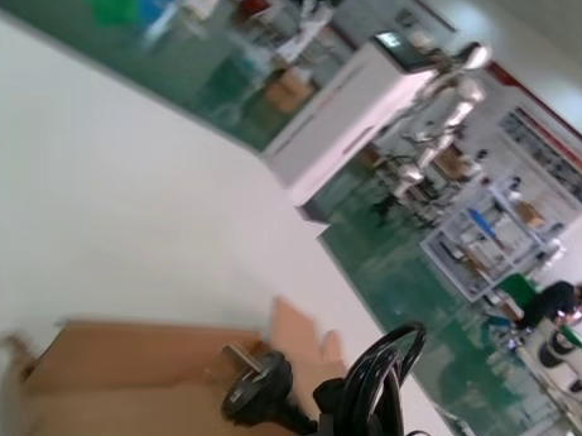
[request] The point at (41, 269) vs the point at (167, 264), which is nearer the lens?
[reply] The point at (41, 269) is the nearer one.
[request] Please determine whether the point at (576, 181) is closer to the camera than the point at (368, 48). Return a boolean.
[reply] False
[request] depth of the point at (312, 164) relative to the point at (133, 368), how much more
Report lengths in m.
[reply] The point at (312, 164) is 2.0 m farther back.
[request] camera to the point at (519, 61) distance pls
Report lengths in m.
[reply] Roughly 6.8 m.
[request] What's the distance between the point at (576, 181) and the point at (41, 269)? Report lengths in m.
[reply] Approximately 6.9 m.
